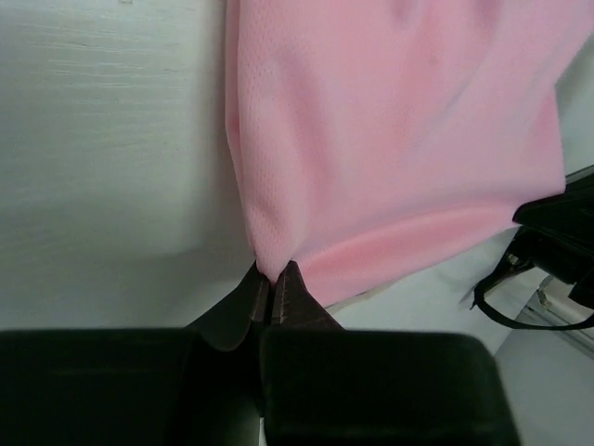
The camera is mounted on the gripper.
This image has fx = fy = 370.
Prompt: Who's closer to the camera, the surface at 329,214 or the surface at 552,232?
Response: The surface at 329,214, I think.

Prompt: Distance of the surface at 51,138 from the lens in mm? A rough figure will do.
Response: It's 95 millimeters away.

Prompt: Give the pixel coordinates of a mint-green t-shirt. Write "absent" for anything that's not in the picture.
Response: absent

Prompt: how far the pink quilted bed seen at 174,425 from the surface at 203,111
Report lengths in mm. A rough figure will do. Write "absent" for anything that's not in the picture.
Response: absent

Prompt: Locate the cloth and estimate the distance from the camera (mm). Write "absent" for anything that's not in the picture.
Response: 389,139, 167 millimeters

